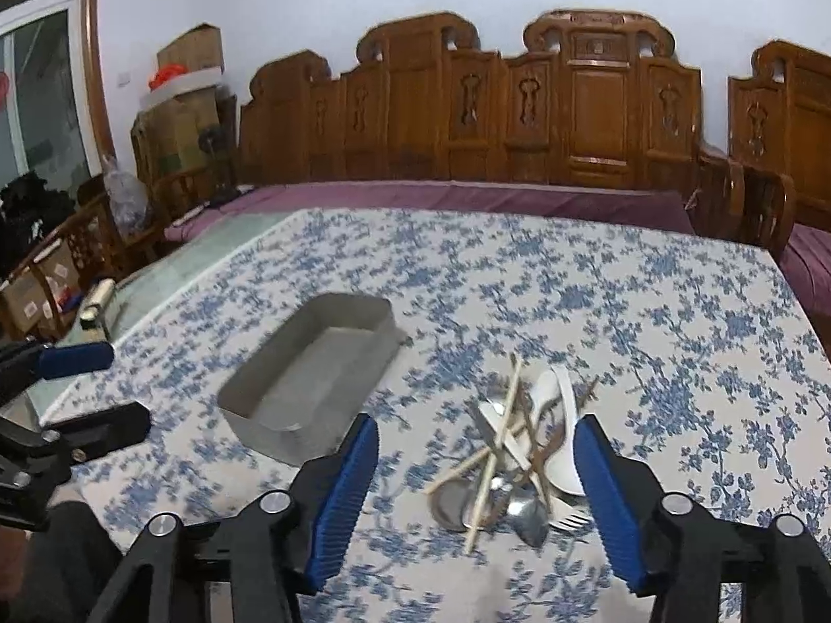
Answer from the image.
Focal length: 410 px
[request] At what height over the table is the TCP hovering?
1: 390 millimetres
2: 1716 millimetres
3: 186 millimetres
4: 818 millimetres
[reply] 3
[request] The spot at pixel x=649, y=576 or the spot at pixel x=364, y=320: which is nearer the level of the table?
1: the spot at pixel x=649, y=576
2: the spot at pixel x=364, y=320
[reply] 2
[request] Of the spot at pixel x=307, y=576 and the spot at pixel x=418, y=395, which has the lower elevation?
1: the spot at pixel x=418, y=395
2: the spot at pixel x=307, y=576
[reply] 1
